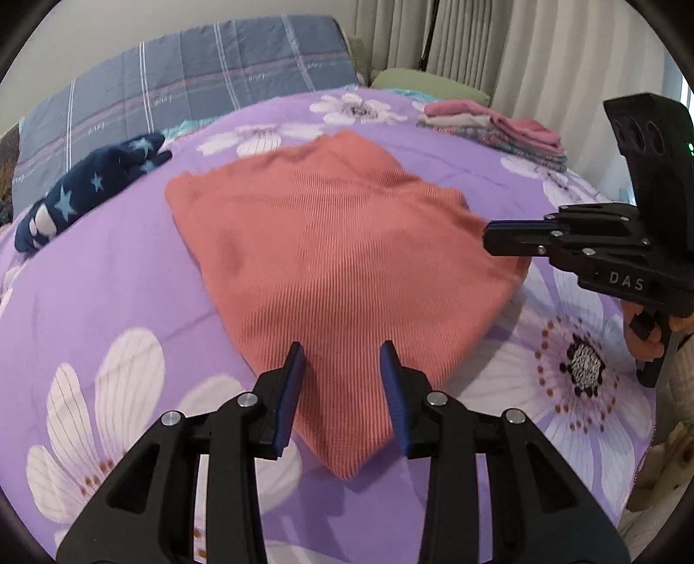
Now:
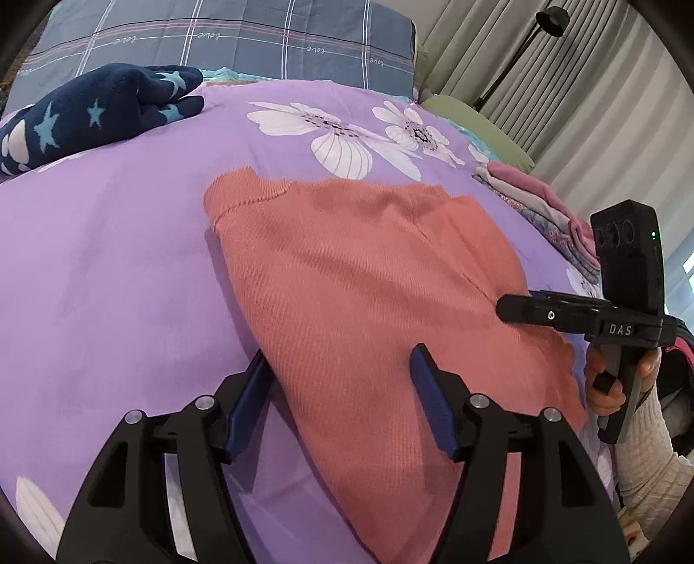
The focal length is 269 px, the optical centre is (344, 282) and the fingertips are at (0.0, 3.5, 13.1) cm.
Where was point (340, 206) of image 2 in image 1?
[240, 171]
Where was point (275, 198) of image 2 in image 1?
[199, 180]
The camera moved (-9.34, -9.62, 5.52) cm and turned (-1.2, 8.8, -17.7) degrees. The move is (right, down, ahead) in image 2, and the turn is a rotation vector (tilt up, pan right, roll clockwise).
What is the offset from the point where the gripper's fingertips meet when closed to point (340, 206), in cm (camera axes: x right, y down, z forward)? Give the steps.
Same point in image 1: (240, 171)
Lens distortion: too large to triangulate
Depth by eye ≈ 15.4 cm
Right of the camera ≈ -0.3 cm
Down from the camera ≈ -4.5 cm
From the fingertips = (right, down, depth) − fingertips = (-0.3, -4.5, 15.4) − (0.0, 3.5, 13.1) = (-0.3, -8.0, 2.3) cm
Would closing now pinch that exact spot? no
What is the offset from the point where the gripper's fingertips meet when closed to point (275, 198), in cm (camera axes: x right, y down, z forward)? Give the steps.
Same point in image 1: (199, 180)
Lens distortion: too large to triangulate
Depth by eye ≈ 13.2 cm
Right of the camera ≈ -3.6 cm
Down from the camera ≈ -4.4 cm
From the fingertips = (right, down, depth) − fingertips = (-3.6, -4.4, 13.2) − (0.0, 3.5, 13.1) = (-3.6, -7.9, 0.1) cm
Would closing now pinch that exact spot? no
